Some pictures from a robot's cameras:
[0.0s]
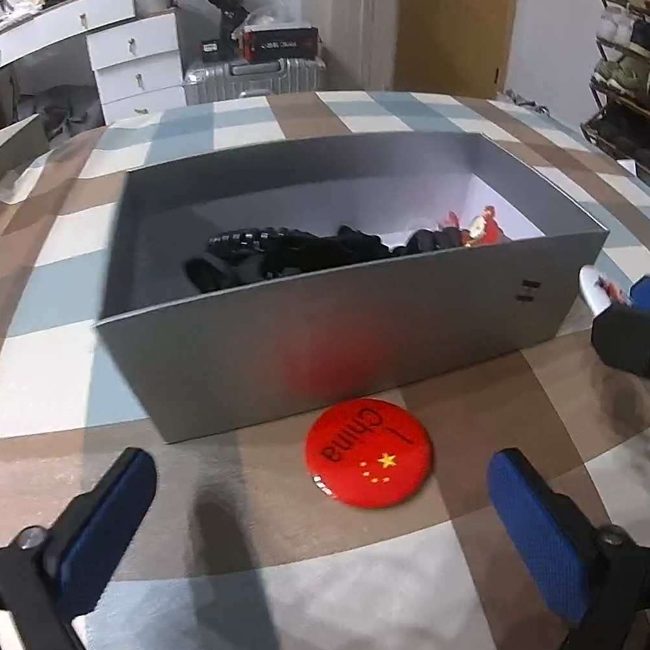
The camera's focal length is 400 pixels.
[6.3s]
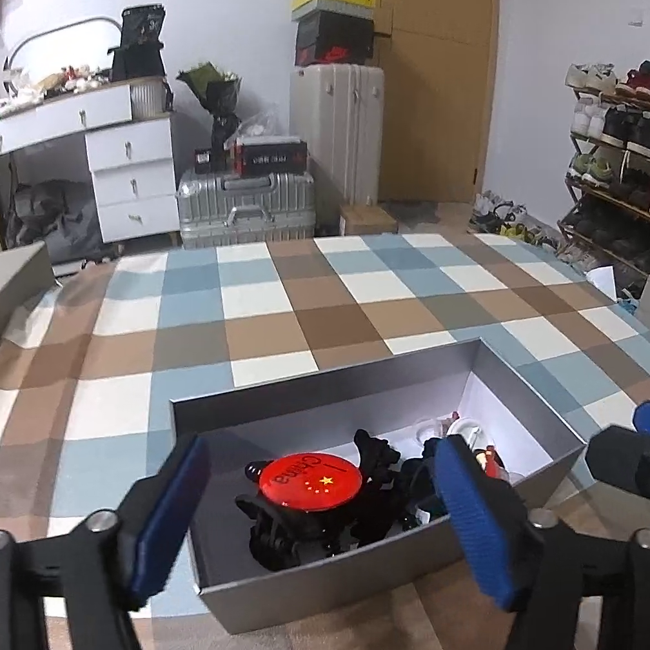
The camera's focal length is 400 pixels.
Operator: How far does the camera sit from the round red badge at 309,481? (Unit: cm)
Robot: Roughly 15.5 cm.
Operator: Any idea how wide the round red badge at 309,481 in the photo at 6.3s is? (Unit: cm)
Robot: Somewhere near 4.3 cm.
